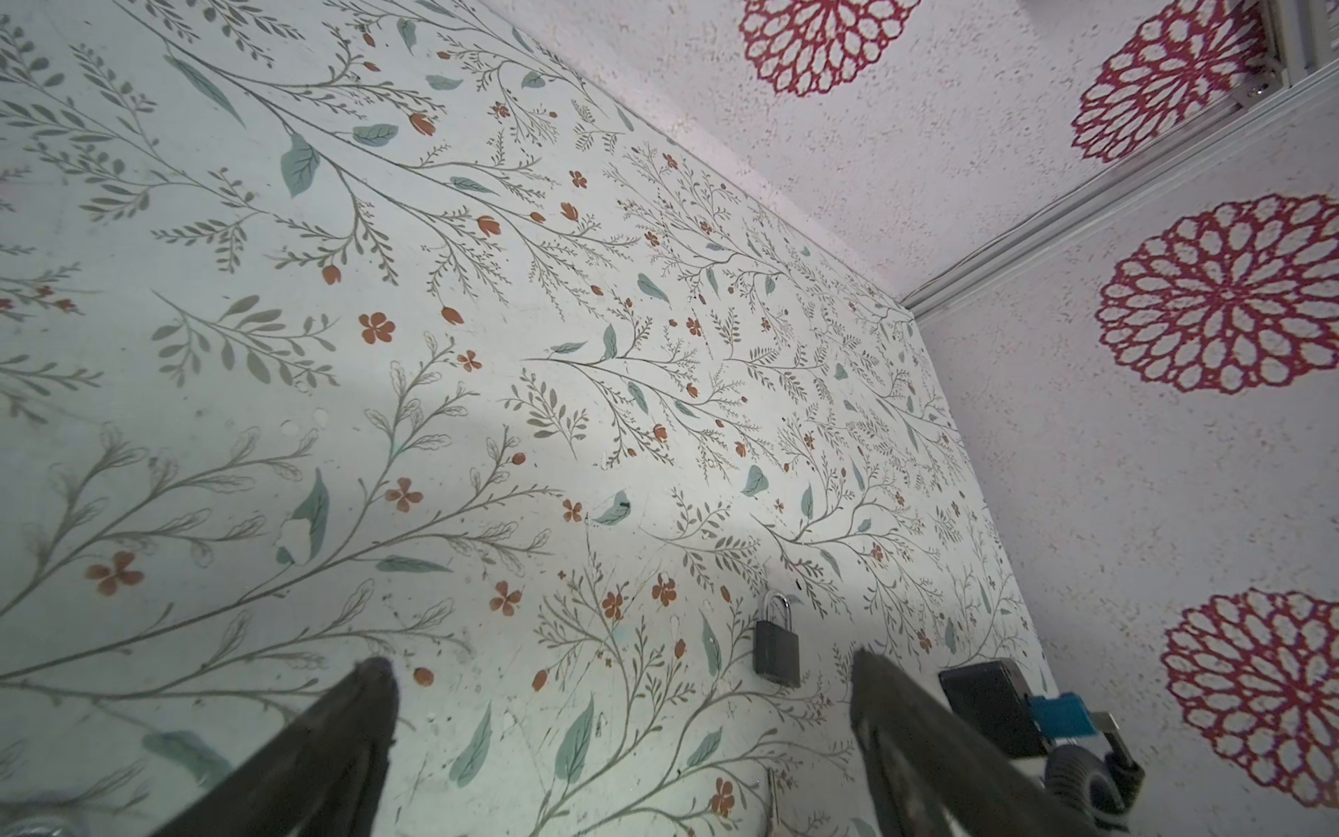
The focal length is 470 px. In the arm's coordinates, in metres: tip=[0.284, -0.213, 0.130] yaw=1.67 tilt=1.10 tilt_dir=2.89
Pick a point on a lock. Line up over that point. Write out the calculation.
Lock: at (774, 640)
Going straight down, the gripper lands at: (441, 696)
Error right in the picture ≈ 0.189 m
Error up in the picture ≈ 0.027 m
Picture right, in the arm's axes = (cos(yaw), sin(yaw)) = (cos(1.67), sin(1.67)) = (-0.099, 0.995)
Picture up, in the arm's axes = (-sin(yaw), cos(yaw)) = (-0.995, -0.099)
Move = error right * picture right + error up * picture up = 0.189 * (-0.099, 0.995) + 0.027 * (-0.995, -0.099) = (-0.046, 0.185) m
Goal = tip + move = (0.284, -0.213) + (-0.046, 0.185) = (0.238, -0.028) m
Distance to move = sqrt((-0.046)^2 + 0.185^2) = 0.191 m
Lined up to begin with (within 0.02 m)? 0.191 >= 0.02, so no
